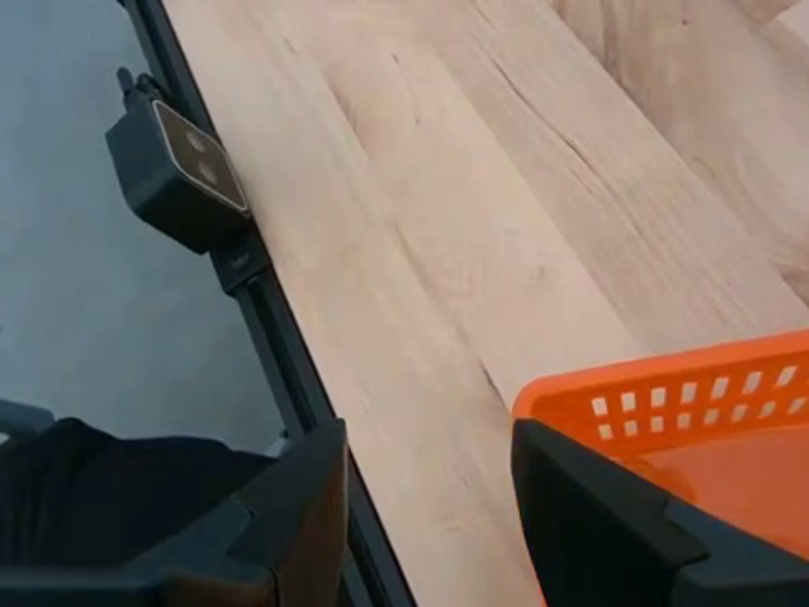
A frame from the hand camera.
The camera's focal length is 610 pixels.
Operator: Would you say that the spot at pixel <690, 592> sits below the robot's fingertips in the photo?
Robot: yes
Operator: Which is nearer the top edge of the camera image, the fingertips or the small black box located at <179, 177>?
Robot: the small black box located at <179, 177>
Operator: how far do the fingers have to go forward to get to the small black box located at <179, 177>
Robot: about 13.1 cm
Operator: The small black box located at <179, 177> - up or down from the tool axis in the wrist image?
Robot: up
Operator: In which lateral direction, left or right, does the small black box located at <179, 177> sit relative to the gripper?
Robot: left
